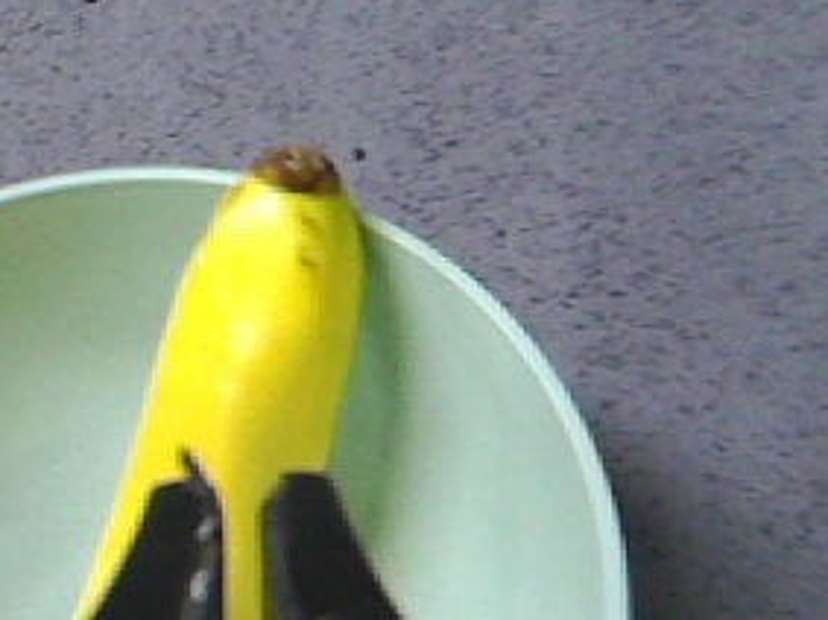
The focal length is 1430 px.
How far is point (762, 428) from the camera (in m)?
0.368
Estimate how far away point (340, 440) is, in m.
0.319
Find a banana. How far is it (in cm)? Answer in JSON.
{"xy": [250, 375], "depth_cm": 29.1}
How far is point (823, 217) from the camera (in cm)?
41.2
